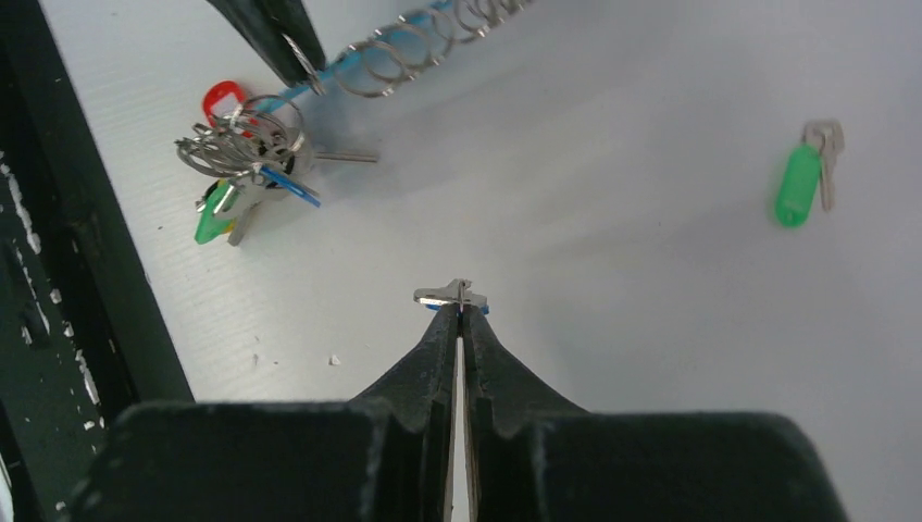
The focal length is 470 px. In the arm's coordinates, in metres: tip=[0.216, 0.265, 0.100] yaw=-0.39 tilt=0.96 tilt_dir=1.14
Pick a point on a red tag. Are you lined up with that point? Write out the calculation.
Red tag: pixel (221, 101)
Going straight down, the gripper lands at: (449, 306)
Gap right in the picture ≈ -0.119 m
Gap up in the picture ≈ 0.106 m
Picture right, in the arm's axes = (cos(yaw), sin(yaw)) = (cos(-0.39), sin(-0.39)) = (0.925, -0.380)
Picture up, in the arm's axes = (-sin(yaw), cos(yaw)) = (0.380, 0.925)
Move = gap right × picture right + gap up × picture up = -0.119 × (0.925, -0.380) + 0.106 × (0.380, 0.925) = (-0.070, 0.143) m
Goal = tip + move = (0.216, 0.265) + (-0.070, 0.143) = (0.146, 0.408) m
Length of the move = √((-0.070)² + 0.143²) = 0.159 m
Lined up (within 0.02 m)? 0.159 ≥ 0.02, so no
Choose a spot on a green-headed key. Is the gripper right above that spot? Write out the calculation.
Green-headed key: pixel (799, 186)
Going straight down, the gripper lands at: (449, 306)
Gap right in the picture ≈ 0.199 m
Gap up in the picture ≈ 0.067 m
Picture right, in the arm's axes = (cos(yaw), sin(yaw)) = (cos(-0.39), sin(-0.39)) = (0.925, -0.380)
Picture up, in the arm's axes = (-sin(yaw), cos(yaw)) = (0.380, 0.925)
Move = gap right × picture right + gap up × picture up = 0.199 × (0.925, -0.380) + 0.067 × (0.380, 0.925) = (0.210, -0.014) m
Goal = tip + move = (0.216, 0.265) + (0.210, -0.014) = (0.426, 0.251) m
Length of the move = √(0.210² + (-0.014)²) = 0.210 m
Lined up (within 0.02 m)? 0.210 ≥ 0.02, so no
